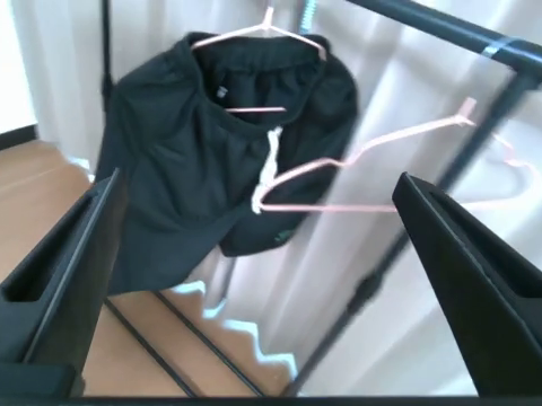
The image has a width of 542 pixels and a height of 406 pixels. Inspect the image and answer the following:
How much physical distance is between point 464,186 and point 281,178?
1.003 feet

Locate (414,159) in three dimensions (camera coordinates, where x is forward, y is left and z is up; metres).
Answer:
(0.723, -0.269, 0.083)

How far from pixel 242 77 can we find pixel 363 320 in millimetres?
676

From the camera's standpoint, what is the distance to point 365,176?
78.1cm

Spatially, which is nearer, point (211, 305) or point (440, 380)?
point (440, 380)

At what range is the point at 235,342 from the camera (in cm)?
137.4

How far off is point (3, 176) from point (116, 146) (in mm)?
1492

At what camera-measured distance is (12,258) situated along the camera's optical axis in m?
1.336

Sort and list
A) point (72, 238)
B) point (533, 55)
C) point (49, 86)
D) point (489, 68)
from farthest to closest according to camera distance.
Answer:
point (49, 86) → point (489, 68) → point (533, 55) → point (72, 238)

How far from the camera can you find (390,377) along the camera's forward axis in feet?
3.363

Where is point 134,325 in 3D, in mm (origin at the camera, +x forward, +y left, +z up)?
(1306, 507, -454)

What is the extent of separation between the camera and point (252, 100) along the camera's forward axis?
618mm

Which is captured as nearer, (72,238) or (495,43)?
(72,238)

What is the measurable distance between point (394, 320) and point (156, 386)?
79.5 cm

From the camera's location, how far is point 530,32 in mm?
516

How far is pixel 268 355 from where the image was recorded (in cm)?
132.8

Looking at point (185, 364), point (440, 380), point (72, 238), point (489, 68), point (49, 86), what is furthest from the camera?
point (49, 86)

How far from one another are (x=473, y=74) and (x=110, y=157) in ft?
1.922

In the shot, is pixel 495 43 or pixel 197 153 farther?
pixel 197 153

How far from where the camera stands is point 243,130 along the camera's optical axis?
0.557m

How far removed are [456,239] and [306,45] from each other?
0.538m

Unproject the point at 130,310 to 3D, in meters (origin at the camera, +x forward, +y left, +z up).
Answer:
(1.342, 0.539, -0.411)

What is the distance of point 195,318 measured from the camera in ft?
4.582
